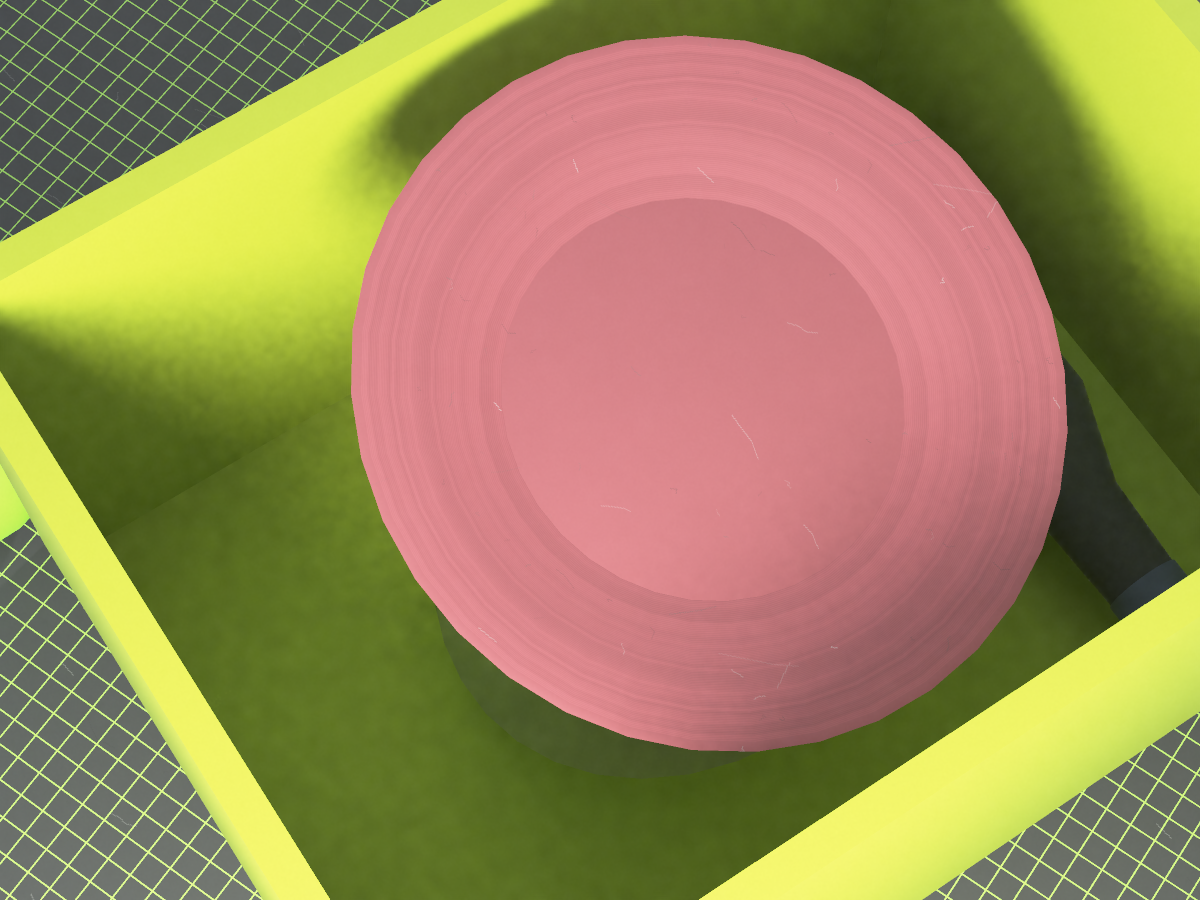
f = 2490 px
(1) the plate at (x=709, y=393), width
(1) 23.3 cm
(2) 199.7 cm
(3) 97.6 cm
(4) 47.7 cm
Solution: (1) 23.3 cm
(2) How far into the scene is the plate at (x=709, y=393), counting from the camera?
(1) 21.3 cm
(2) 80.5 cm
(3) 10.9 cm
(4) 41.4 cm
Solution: (2) 80.5 cm
